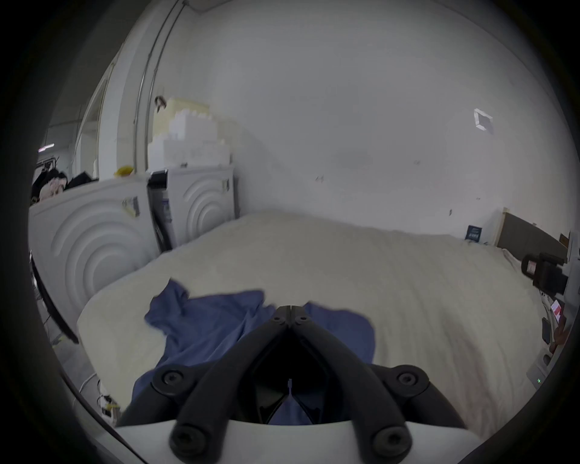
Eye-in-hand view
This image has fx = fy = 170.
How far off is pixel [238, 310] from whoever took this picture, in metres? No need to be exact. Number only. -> 0.36
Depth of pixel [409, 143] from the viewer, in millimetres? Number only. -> 823
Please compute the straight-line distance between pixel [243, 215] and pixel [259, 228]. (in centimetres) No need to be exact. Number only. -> 55
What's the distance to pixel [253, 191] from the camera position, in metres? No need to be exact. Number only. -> 1.24
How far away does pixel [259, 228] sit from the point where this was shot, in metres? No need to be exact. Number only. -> 0.85
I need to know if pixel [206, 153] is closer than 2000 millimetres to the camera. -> Yes
